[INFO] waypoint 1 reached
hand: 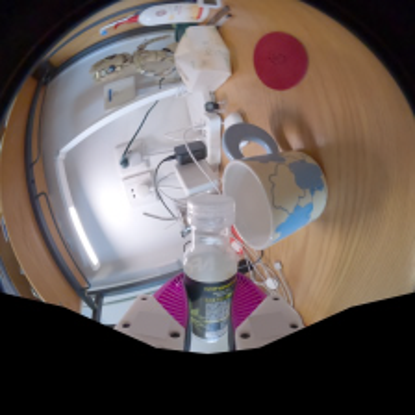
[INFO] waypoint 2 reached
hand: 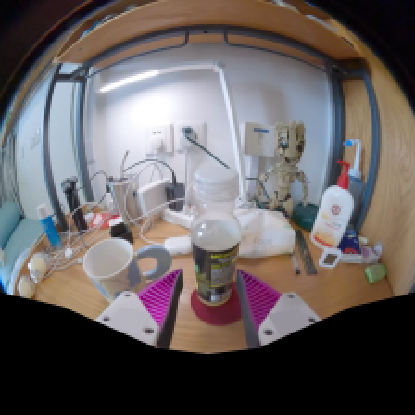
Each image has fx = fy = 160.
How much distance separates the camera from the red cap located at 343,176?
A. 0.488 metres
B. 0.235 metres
B
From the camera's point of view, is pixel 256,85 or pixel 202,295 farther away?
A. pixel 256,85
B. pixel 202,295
A
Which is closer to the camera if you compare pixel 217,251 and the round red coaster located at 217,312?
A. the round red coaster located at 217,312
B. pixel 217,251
B
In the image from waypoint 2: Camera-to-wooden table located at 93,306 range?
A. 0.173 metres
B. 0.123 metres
A
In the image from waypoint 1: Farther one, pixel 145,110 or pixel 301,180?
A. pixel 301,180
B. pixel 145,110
B
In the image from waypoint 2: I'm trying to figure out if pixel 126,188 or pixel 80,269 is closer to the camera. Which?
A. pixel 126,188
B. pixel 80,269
B
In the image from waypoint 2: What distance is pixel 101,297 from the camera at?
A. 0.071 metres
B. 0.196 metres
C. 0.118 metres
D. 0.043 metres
B
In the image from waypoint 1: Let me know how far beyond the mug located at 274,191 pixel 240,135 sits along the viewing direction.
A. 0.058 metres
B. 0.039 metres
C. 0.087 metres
A
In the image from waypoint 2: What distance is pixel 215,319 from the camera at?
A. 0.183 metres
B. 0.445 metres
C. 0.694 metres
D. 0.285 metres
A
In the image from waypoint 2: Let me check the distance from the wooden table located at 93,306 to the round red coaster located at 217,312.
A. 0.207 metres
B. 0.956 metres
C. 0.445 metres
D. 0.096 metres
A
